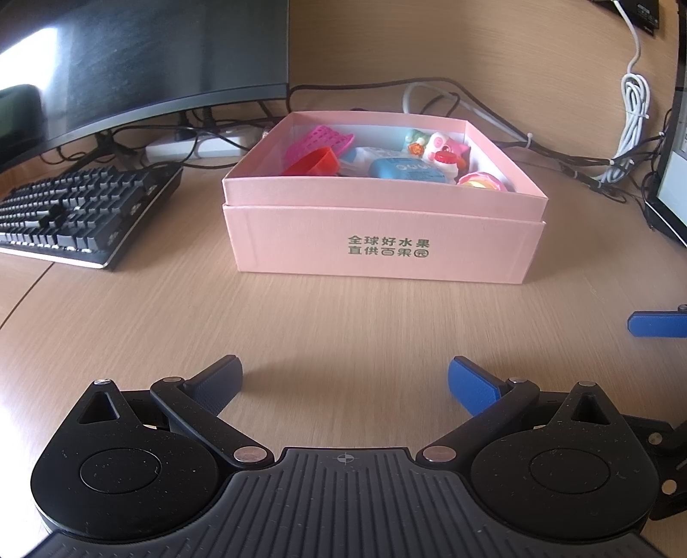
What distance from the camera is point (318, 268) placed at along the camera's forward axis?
0.199 meters

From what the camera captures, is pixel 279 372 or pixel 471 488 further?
pixel 279 372

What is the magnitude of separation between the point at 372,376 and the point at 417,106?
14.70 inches

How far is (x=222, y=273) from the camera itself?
0.208 m

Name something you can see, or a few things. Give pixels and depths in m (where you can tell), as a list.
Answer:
- black keyboard [82,210]: 0.222 m
- monitor [142,56]: 0.244 m
- blue packet [406,170]: 0.232 m
- pink cardboard box [382,241]: 0.183 m
- red cup [316,162]: 0.234 m
- pink mesh basket [320,140]

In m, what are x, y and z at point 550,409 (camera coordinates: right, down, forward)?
(0.064, 0.040, 0.080)

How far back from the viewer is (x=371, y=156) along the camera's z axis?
0.250m

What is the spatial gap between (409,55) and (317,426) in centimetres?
42.4

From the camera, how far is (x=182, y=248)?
231 millimetres

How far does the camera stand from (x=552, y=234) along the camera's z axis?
252 mm

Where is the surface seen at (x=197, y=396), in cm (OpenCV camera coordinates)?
(-4.8, 3.7, 9.2)

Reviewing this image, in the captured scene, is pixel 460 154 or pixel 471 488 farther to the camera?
pixel 460 154

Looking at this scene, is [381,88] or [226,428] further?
[381,88]

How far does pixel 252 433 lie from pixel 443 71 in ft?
1.444

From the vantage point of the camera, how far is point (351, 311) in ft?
0.599

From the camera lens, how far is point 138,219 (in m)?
0.227

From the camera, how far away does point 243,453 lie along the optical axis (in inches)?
2.38

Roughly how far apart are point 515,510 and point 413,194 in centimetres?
15.2
